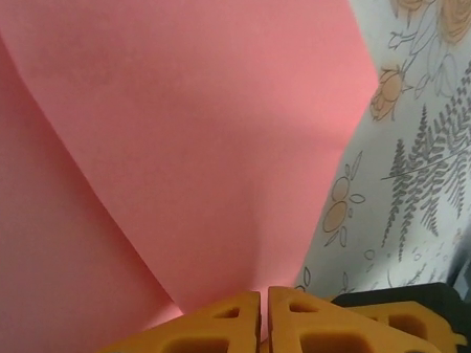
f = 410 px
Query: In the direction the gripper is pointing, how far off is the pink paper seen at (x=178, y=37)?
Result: around 0.3 in
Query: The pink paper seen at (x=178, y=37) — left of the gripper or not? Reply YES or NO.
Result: YES
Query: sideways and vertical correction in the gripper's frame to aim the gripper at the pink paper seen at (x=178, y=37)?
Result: 0.6 in to the left; 2.3 in up
